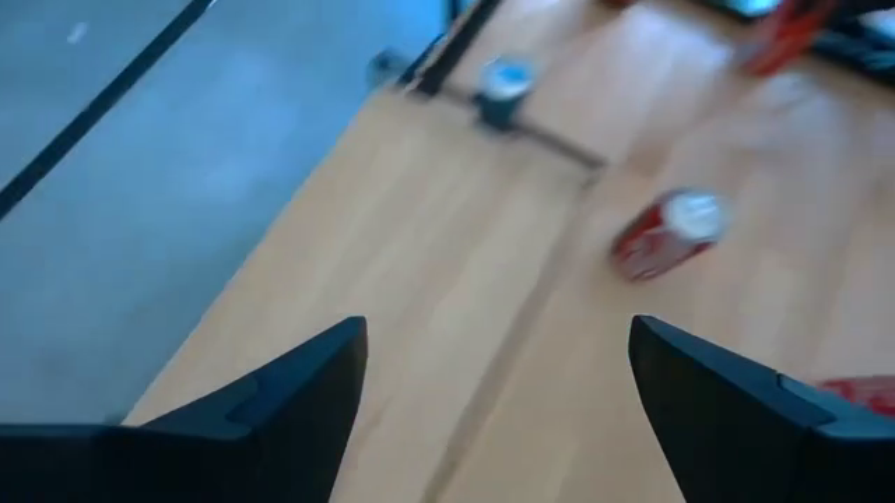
How far from the tips of my gripper is the red can at (678, 228)?
[A] 33.9 centimeters [B] 20.5 centimeters
A
